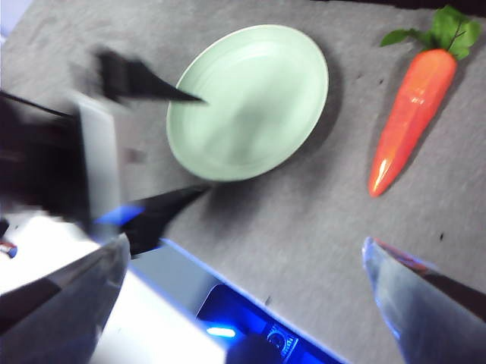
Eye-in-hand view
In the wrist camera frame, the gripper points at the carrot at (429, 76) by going up.
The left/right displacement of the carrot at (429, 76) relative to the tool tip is 0.158 m to the right.
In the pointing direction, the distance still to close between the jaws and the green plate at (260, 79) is 0.321 m.
